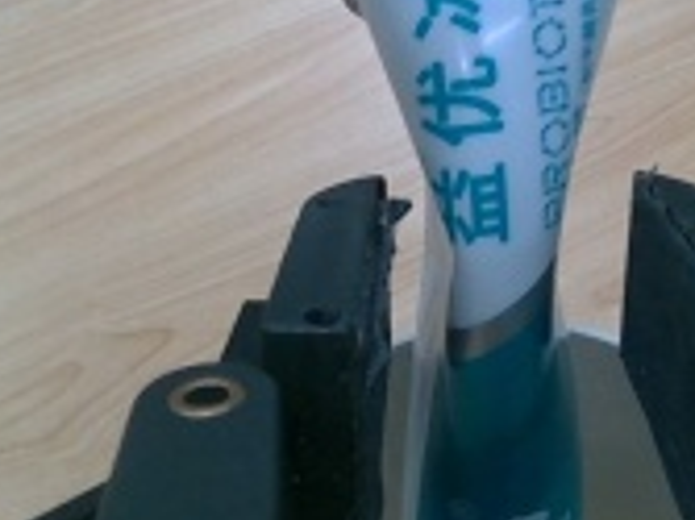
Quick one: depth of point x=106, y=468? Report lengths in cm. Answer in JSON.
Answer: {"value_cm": 23.3}
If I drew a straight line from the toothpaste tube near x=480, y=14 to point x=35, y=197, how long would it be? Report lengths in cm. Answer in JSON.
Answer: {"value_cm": 24.8}
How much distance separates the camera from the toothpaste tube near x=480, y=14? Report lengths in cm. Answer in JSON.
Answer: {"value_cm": 6.8}
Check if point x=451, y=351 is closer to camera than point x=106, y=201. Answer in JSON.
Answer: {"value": true}
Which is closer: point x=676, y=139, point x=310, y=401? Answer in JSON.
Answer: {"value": "point x=310, y=401"}
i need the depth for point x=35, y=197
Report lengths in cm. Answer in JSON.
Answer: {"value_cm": 29.1}
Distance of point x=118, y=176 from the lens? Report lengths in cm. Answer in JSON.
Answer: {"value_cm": 29.4}
